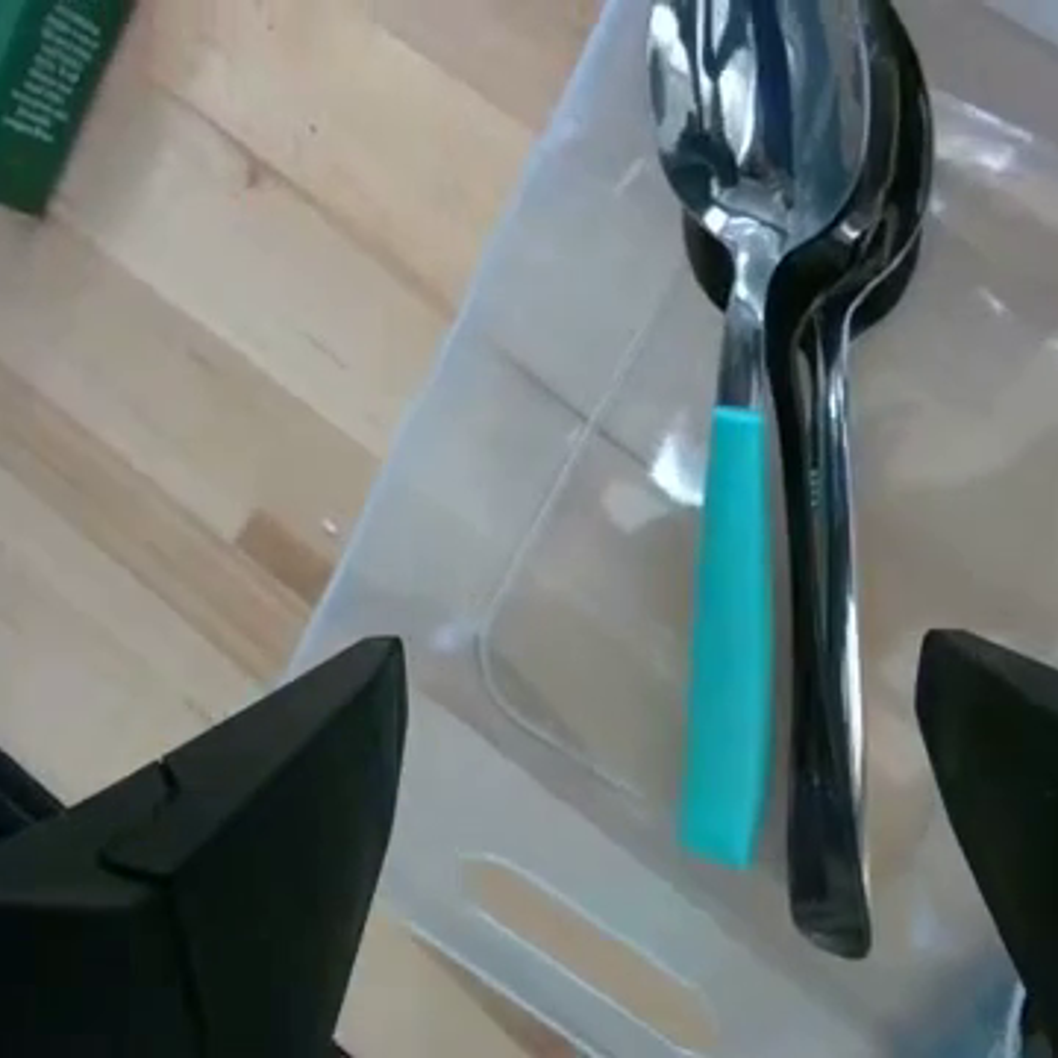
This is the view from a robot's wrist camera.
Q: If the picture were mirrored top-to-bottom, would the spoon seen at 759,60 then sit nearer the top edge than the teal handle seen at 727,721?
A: no
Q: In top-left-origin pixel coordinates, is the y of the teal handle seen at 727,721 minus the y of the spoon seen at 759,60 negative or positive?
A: positive
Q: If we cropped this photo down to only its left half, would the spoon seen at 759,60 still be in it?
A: no
